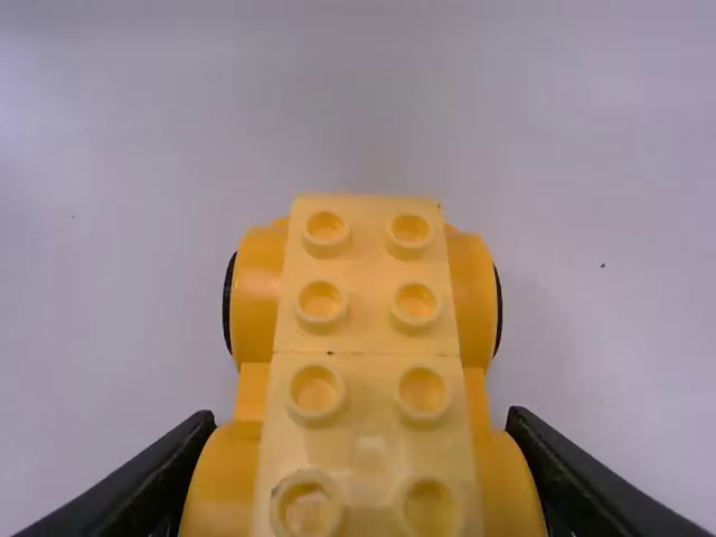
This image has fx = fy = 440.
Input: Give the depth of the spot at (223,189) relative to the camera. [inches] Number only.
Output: 5.8
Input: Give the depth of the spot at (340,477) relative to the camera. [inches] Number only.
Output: 2.4
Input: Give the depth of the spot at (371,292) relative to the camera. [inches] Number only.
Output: 3.0
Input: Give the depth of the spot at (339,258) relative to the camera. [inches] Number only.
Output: 3.1
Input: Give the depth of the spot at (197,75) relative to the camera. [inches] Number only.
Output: 7.3
